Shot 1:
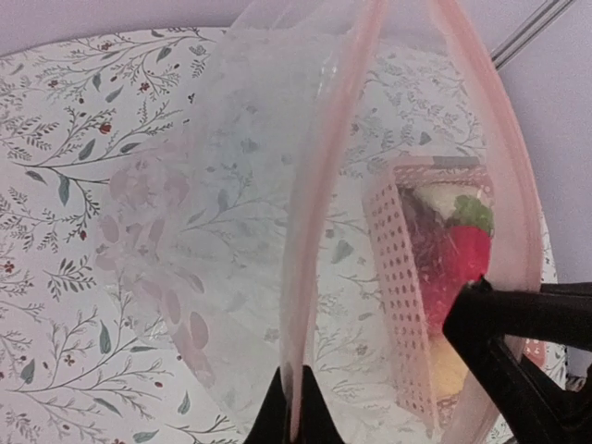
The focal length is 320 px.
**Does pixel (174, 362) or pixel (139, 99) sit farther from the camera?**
Pixel (139, 99) is more distant.

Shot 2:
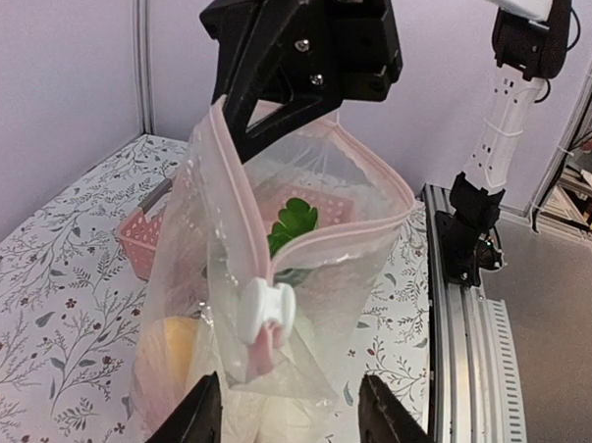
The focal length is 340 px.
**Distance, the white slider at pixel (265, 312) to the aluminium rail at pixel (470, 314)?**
Best guess: 0.475 metres.

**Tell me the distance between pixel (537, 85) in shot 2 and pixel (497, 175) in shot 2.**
Estimated: 0.151 metres.

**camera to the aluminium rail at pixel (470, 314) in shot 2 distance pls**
Depth: 0.451 metres.

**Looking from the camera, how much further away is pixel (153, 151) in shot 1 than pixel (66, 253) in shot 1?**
Pixel (153, 151) in shot 1 is farther by 0.054 metres.

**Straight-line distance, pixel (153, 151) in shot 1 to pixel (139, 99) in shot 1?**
I get 0.081 metres.

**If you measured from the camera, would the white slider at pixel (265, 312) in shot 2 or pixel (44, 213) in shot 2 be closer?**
the white slider at pixel (265, 312) in shot 2

